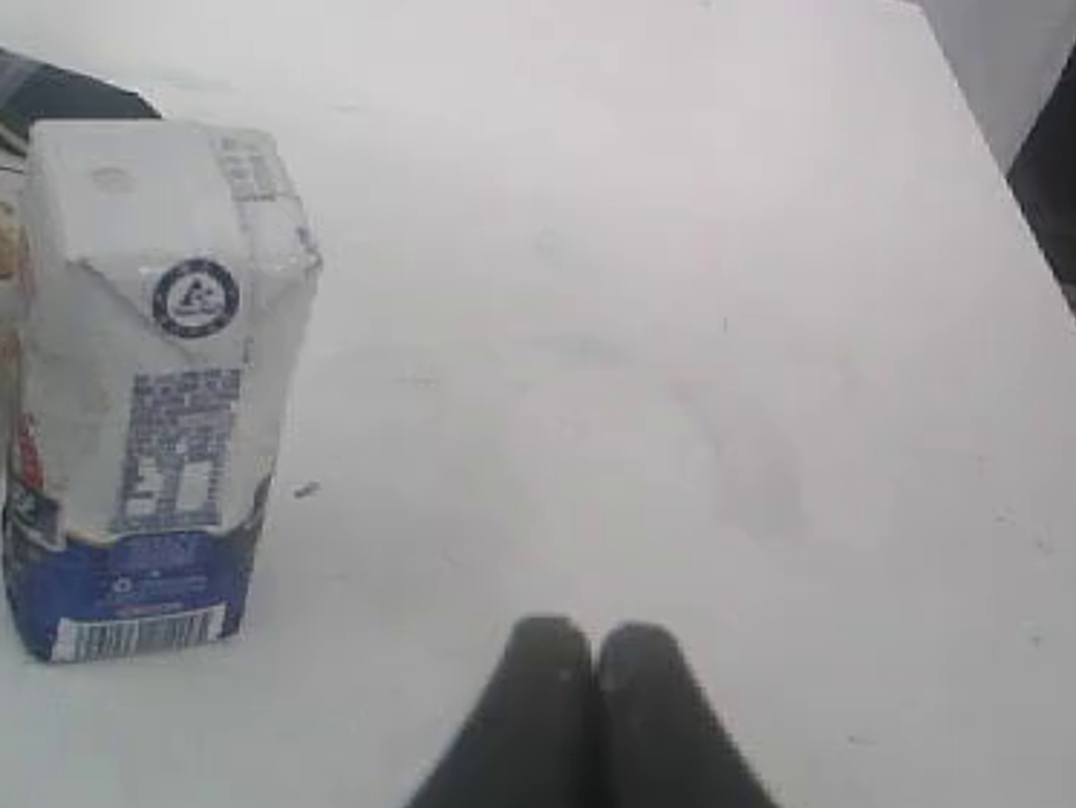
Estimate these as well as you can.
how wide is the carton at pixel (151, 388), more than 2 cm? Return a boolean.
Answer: true
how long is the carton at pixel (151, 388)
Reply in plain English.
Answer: The estimated length of the carton at pixel (151, 388) is 10.9 cm.
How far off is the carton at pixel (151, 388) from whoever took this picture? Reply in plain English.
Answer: The z-distance from the camera to the carton at pixel (151, 388) is 24.8 cm.
